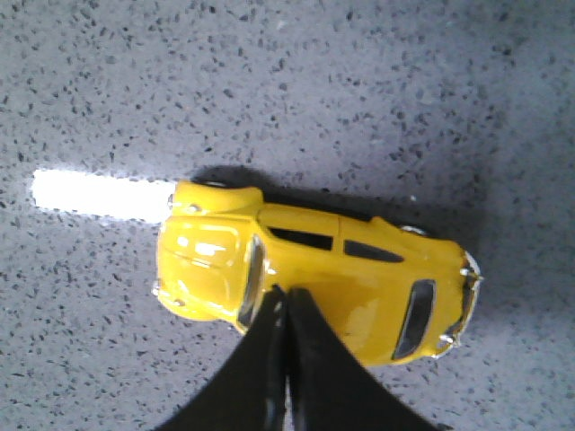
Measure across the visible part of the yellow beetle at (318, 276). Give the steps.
Physical size ≈ 9.7 cm
Edges: (159, 235), (470, 317)
Size in pixels = √((470 - 159)² + (317 - 235)²) = 322 px
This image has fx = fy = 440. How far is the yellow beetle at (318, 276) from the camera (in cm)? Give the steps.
Depth = focal length × physical size / size in pixels = 440 × 9.7 / 322 = 13.3 cm
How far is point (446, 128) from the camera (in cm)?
14.1
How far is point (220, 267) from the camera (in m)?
0.126
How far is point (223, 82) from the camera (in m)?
0.142
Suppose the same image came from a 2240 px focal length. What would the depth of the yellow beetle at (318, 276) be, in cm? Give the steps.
Depth = focal length × physical size / size in pixels = 2240 × 9.7 / 322 = 67.5 cm
